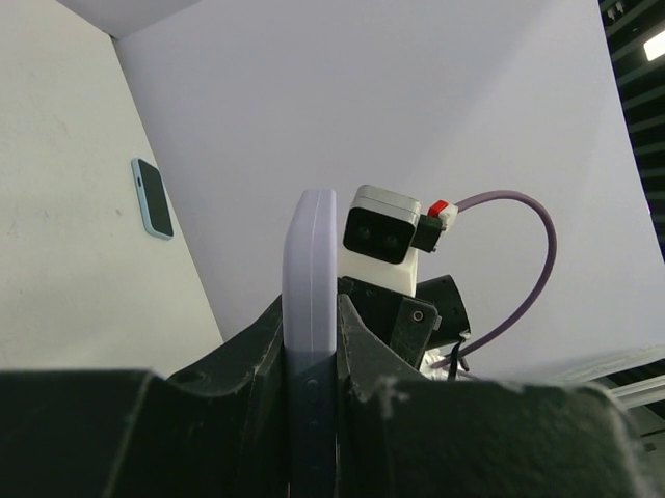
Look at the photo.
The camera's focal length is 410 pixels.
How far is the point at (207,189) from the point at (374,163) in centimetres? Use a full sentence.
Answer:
A straight line from the point at (207,189) to the point at (374,163) would be 35.8cm long.
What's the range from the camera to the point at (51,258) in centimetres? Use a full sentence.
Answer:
Seen from the camera, the point at (51,258) lies at a depth of 49.0cm.
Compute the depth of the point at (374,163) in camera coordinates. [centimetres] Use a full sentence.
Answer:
Relative to the camera, the point at (374,163) sits at a depth of 84.2cm.
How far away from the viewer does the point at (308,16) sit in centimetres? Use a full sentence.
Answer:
The picture puts the point at (308,16) at a depth of 82.8cm.
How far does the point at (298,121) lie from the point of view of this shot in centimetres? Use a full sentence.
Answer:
The estimated depth of the point at (298,121) from the camera is 84.6cm.
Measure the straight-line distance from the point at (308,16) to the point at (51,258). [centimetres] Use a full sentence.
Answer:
The estimated distance from the point at (51,258) to the point at (308,16) is 66.5cm.
